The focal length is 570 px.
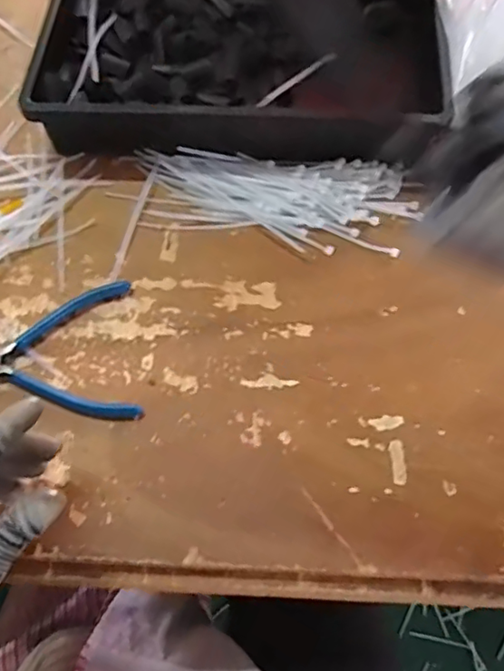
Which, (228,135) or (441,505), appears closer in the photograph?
(441,505)

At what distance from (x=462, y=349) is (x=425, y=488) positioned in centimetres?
11.7

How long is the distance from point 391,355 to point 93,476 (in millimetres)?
246

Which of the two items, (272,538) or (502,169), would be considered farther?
(272,538)

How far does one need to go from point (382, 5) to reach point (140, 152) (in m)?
0.311

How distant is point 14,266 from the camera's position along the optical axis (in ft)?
1.596

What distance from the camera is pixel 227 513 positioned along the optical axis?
1.295ft

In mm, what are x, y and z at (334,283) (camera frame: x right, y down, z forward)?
(68, -42, 486)

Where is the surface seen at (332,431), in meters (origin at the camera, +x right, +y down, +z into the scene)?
(0.059, 0.073, 0.423)

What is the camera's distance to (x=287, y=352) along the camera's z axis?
0.454m

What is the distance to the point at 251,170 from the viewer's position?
53.1cm

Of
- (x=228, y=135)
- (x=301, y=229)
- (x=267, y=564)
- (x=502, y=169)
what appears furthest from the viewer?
(x=228, y=135)

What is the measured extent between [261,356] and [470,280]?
0.601ft

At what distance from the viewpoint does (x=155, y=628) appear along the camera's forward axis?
0.497 m

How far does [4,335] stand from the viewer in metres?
0.456

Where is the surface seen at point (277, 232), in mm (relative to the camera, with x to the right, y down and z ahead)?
(21, -88, 506)

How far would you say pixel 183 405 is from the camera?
1.412ft

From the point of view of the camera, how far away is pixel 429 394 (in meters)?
0.438

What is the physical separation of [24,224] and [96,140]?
10.4 centimetres

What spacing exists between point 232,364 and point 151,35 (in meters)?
0.348

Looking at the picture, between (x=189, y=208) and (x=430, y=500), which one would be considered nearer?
(x=430, y=500)

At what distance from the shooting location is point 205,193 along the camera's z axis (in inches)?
20.53

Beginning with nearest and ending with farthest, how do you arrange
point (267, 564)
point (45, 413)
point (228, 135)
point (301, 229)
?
point (267, 564) < point (45, 413) < point (301, 229) < point (228, 135)
